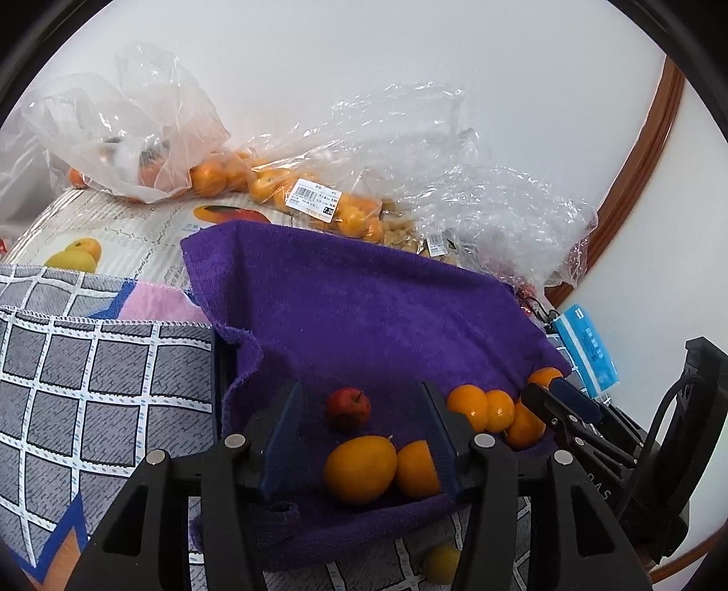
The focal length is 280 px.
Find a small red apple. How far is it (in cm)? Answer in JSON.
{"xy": [348, 407], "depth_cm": 14.1}
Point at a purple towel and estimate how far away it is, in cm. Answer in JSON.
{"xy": [387, 318], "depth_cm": 23.3}
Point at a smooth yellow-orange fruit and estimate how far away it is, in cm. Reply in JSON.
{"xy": [360, 468], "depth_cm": 11.0}
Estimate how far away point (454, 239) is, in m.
0.324
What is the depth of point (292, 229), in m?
0.204
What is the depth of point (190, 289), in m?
0.169
